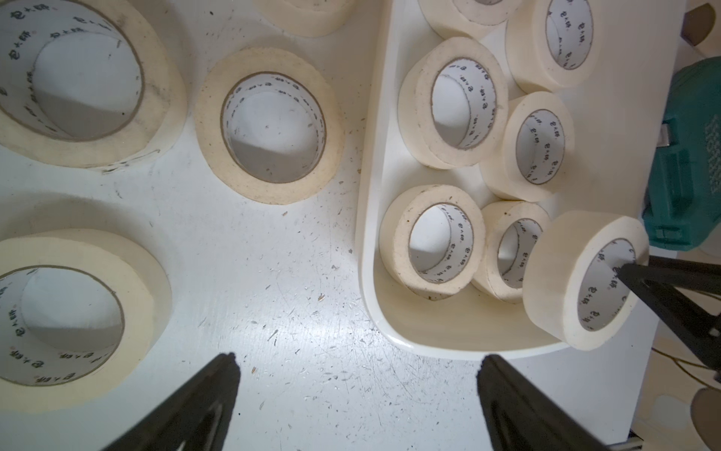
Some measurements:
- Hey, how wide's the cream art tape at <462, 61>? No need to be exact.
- 0.12 m
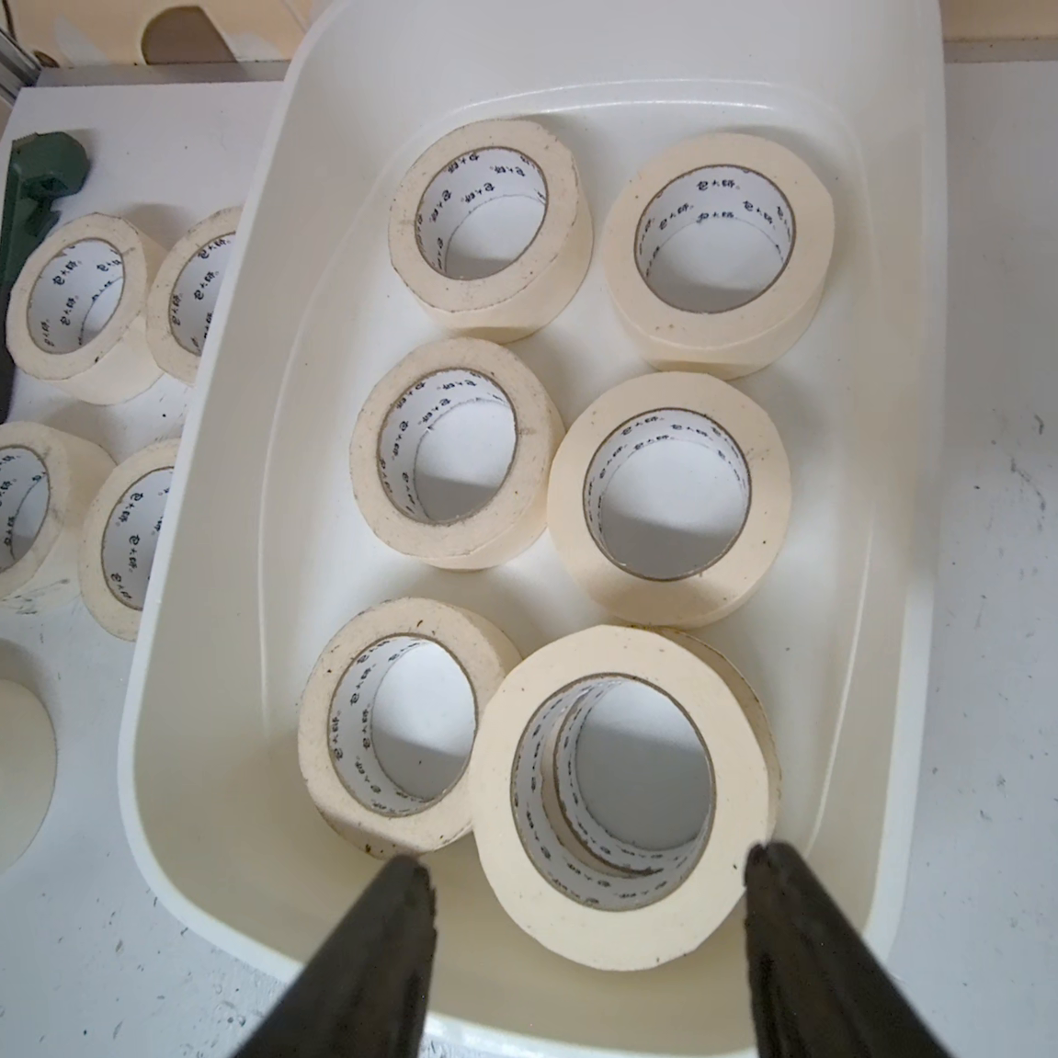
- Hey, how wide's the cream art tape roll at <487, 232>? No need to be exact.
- 0.11 m
